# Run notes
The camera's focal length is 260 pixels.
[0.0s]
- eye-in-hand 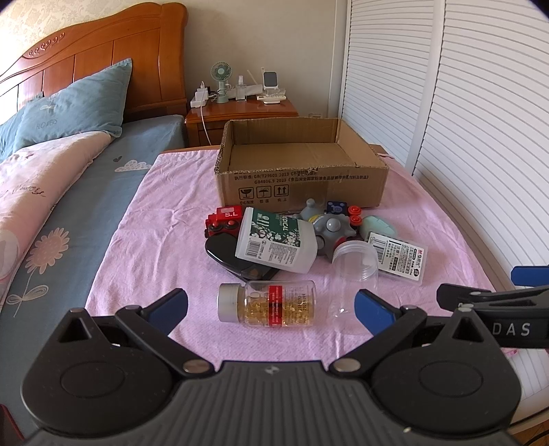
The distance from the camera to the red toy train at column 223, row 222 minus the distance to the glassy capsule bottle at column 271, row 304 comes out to 10.7 cm.
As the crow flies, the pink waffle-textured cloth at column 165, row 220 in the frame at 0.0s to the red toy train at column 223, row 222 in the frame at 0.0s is 11.1 cm.
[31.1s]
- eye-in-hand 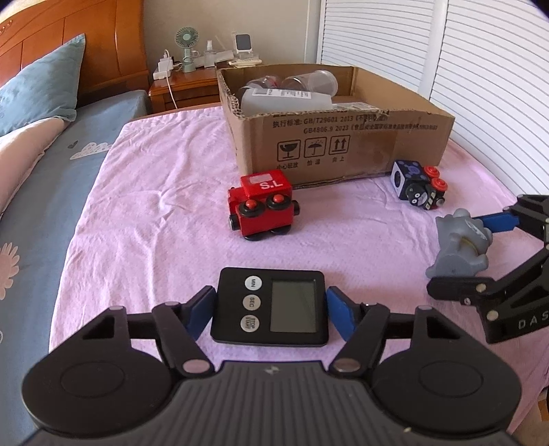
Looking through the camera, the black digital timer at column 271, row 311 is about 13.9 cm away.
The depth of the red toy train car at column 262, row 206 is 18.1 cm.
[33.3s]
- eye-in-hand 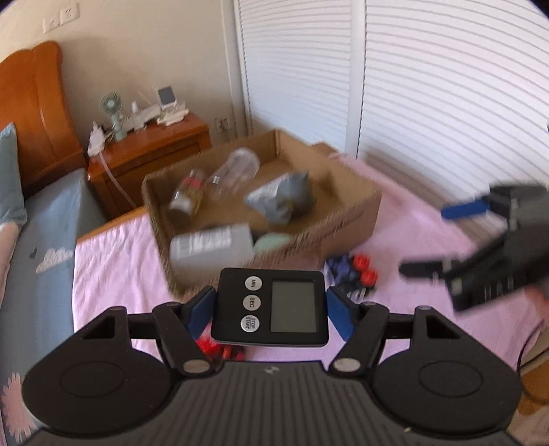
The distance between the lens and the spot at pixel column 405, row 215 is 35.5 cm.
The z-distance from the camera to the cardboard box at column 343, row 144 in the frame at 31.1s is 21.3 cm.
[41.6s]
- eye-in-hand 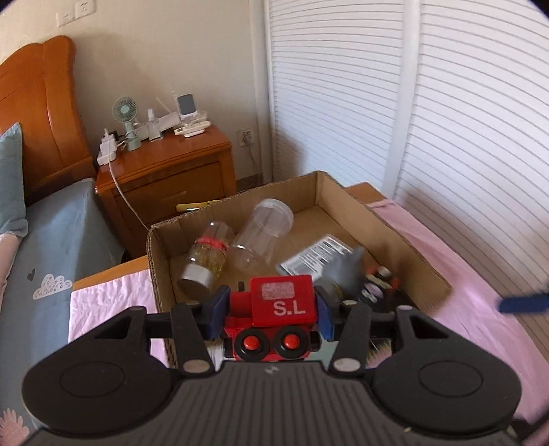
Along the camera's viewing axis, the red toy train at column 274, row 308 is 12.3 cm out.
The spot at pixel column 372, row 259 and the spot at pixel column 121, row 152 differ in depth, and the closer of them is the spot at pixel column 372, row 259.
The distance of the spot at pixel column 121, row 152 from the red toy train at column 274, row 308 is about 94.5 cm.
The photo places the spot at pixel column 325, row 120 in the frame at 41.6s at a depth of 83.2 cm.
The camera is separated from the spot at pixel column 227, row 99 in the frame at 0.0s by 110.4 cm.
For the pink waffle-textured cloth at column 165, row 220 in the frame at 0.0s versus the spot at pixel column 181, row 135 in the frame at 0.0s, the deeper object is the spot at pixel column 181, row 135 in the frame at 0.0s.
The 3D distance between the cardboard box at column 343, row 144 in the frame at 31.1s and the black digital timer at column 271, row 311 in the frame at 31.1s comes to 15.6 cm.
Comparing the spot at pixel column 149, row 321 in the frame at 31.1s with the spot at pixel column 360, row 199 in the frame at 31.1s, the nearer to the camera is the spot at pixel column 149, row 321 in the frame at 31.1s.
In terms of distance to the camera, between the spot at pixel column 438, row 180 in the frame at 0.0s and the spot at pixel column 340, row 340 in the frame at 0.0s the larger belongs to the spot at pixel column 438, row 180 in the frame at 0.0s.
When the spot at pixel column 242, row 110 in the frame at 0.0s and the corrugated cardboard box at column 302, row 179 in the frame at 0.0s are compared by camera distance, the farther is the spot at pixel column 242, row 110 in the frame at 0.0s.
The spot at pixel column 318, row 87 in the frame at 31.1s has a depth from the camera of 35.0 cm.
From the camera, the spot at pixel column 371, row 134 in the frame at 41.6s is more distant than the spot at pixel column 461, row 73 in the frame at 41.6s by 34.5 cm.
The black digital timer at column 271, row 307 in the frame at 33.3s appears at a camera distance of 13.7 cm.
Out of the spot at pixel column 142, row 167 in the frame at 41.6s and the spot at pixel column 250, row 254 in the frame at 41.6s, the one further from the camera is the spot at pixel column 142, row 167 in the frame at 41.6s.
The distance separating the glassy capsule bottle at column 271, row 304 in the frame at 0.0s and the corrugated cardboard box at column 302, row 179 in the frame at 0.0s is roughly 18.3 cm.
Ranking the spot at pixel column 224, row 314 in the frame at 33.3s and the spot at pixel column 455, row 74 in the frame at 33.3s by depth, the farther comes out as the spot at pixel column 455, row 74 in the frame at 33.3s.
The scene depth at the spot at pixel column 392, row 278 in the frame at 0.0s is 28.7 cm.
